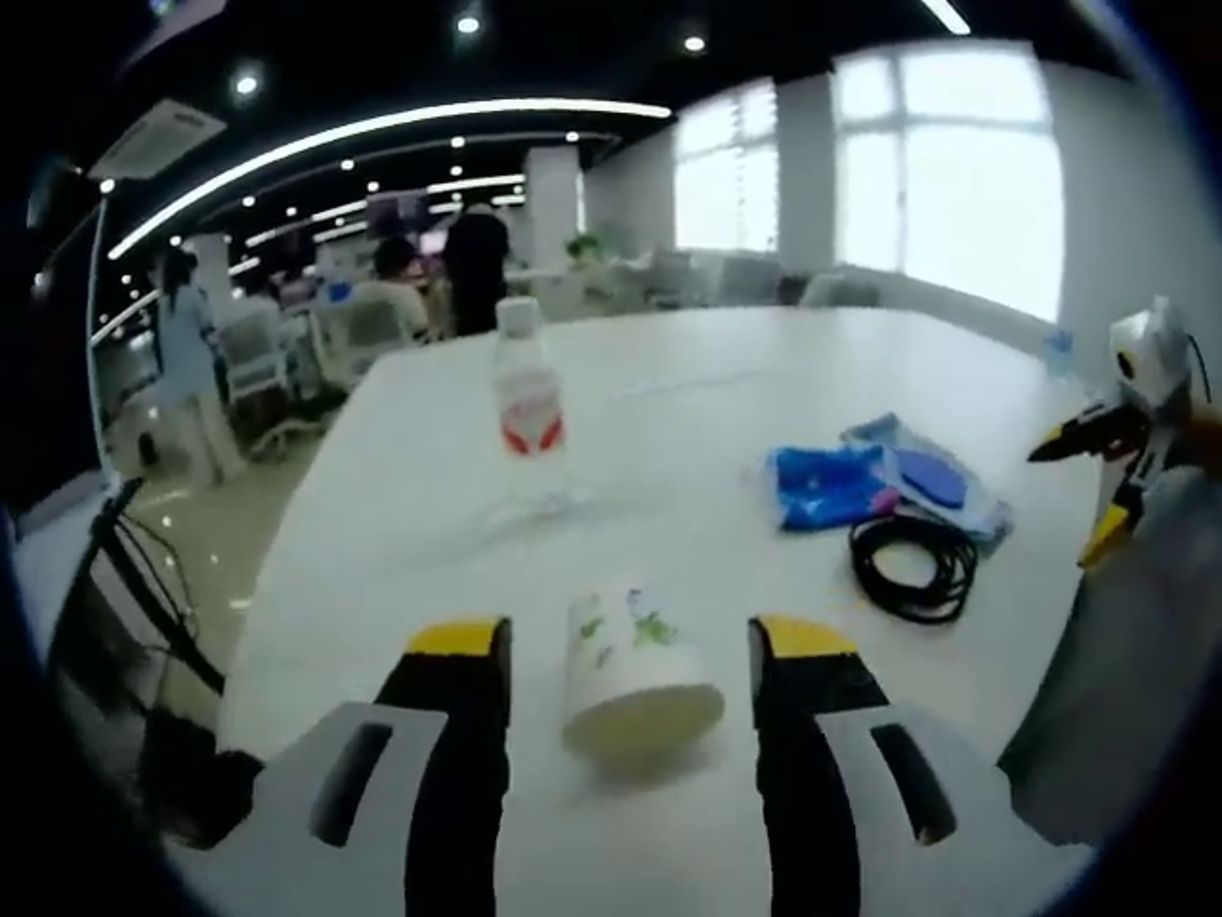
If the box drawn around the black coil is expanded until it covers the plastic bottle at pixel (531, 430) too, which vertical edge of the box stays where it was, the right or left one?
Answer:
Right
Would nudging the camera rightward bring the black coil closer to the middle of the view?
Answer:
Yes
